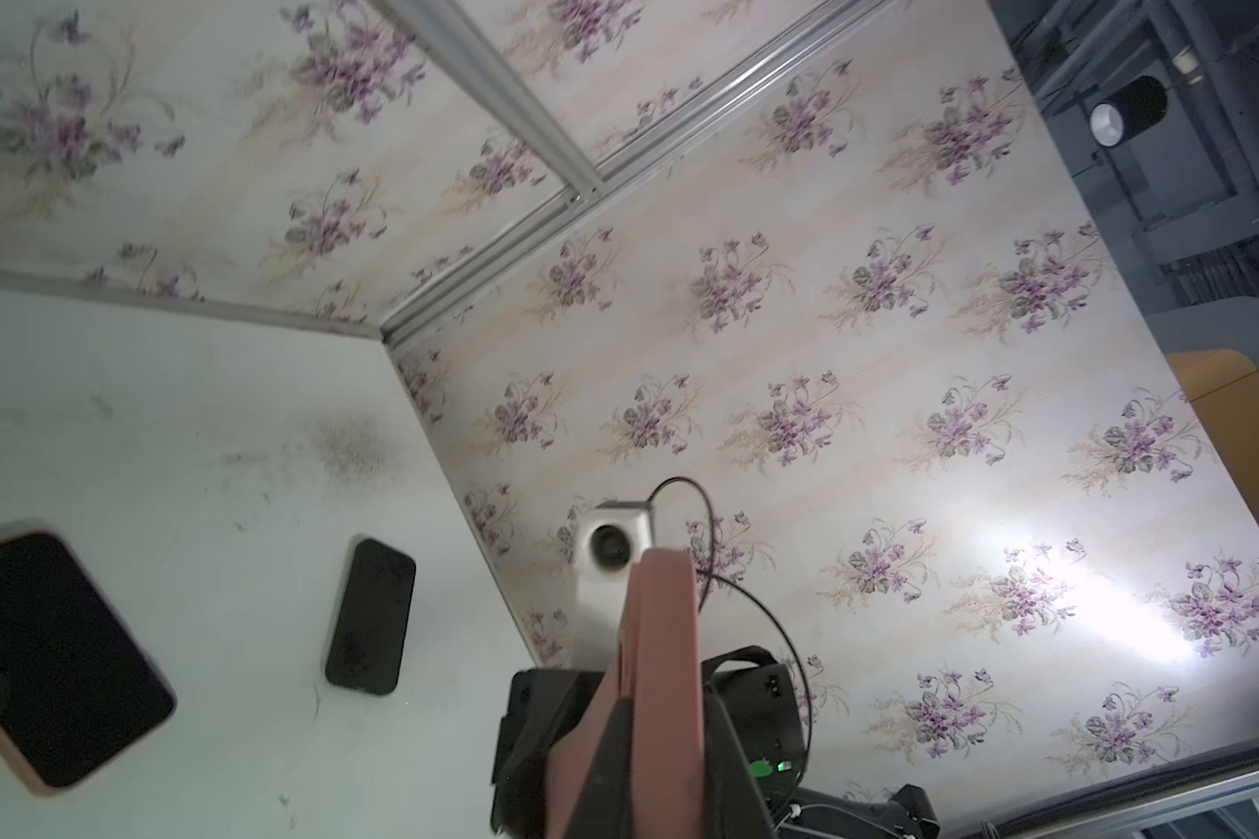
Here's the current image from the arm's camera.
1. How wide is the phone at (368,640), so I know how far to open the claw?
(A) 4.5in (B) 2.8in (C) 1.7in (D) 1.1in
B
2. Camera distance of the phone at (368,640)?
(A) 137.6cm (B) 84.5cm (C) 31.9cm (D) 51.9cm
D
